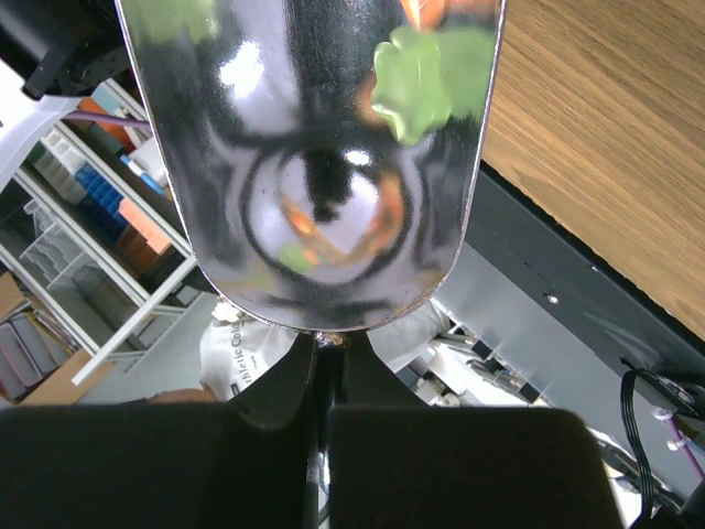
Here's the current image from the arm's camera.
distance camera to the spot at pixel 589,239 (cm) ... 24
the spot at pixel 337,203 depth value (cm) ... 8
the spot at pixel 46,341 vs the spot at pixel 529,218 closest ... spot at pixel 529,218
